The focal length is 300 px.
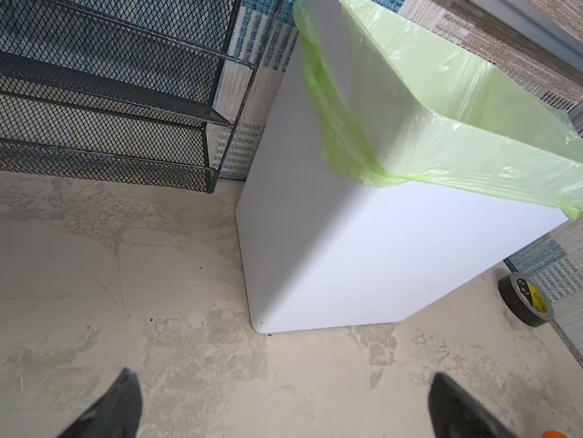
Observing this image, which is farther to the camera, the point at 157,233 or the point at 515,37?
the point at 515,37

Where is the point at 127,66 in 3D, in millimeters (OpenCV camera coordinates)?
(-209, -182, 380)

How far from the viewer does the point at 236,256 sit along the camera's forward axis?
446mm

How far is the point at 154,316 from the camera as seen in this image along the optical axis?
0.350m

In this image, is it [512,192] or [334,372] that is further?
[334,372]

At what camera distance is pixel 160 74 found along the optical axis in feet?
1.301

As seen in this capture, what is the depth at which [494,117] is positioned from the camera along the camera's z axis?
39.7 cm

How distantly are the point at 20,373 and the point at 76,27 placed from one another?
0.342 metres

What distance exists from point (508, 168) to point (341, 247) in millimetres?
131

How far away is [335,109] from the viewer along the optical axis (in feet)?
0.775

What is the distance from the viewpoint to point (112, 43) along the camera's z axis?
14.12 inches

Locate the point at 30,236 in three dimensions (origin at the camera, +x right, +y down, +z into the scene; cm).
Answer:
(-30.1, 1.9, 34.4)

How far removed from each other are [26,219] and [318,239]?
0.351 meters

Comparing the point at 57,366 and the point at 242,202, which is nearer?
the point at 57,366

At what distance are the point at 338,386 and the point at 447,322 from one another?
27.1cm

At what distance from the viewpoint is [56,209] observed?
37.7cm

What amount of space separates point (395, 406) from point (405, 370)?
5.5cm

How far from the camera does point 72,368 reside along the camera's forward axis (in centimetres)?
29.1

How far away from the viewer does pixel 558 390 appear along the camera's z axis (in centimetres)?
56.9

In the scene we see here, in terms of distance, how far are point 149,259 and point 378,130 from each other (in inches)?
12.68

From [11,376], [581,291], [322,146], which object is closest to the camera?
[322,146]

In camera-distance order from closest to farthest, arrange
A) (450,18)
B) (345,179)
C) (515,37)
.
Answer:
(345,179) < (450,18) < (515,37)

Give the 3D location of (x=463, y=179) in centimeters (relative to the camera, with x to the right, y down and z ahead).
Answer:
(12.0, -2.6, 21.4)
